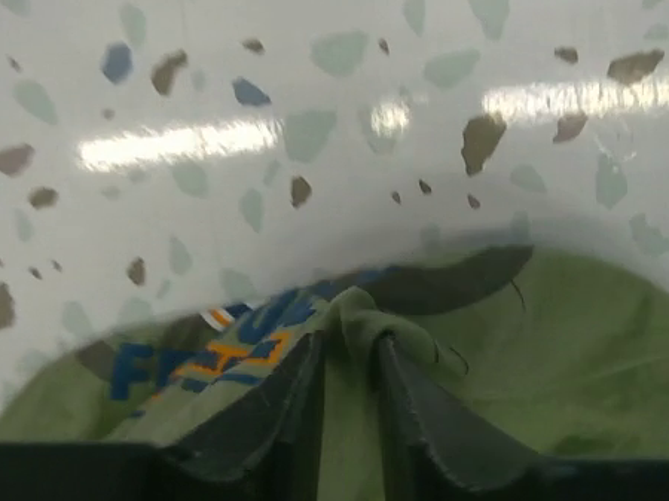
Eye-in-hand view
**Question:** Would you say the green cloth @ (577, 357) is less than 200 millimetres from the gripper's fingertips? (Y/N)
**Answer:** Y

